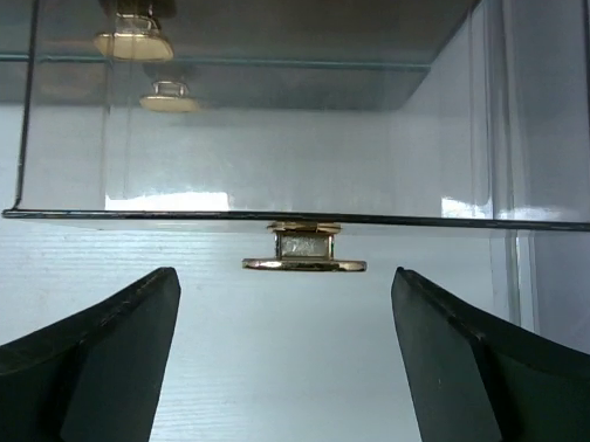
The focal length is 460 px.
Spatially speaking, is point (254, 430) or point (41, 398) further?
point (254, 430)

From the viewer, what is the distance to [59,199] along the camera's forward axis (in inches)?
13.27

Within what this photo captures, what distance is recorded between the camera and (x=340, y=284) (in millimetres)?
341

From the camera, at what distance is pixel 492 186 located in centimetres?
35.6

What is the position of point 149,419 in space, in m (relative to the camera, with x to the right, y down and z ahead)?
(-0.038, 0.052, 0.120)

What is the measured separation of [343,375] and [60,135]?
277 millimetres

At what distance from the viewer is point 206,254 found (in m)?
0.338

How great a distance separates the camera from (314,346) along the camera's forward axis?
0.336m

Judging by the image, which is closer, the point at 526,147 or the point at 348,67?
the point at 348,67

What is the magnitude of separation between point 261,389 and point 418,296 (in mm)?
240

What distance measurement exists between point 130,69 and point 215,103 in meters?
0.073

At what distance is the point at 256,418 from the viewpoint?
1.077ft

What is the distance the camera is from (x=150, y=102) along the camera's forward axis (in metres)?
0.333

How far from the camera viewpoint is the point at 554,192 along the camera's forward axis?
352mm

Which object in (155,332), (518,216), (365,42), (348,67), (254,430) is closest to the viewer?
(155,332)

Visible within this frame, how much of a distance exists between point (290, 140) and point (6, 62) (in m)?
0.192

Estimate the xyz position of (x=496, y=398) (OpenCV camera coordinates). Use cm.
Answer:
(3.3, 2.9, 7.6)

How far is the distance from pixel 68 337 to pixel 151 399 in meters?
0.044

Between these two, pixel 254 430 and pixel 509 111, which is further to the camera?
pixel 509 111

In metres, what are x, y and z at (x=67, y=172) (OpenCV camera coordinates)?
(-0.171, -0.036, 0.339)

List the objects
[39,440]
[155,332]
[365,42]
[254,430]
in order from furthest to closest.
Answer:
1. [254,430]
2. [365,42]
3. [155,332]
4. [39,440]

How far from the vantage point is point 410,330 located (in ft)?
0.419

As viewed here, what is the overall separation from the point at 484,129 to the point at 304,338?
8.29 inches
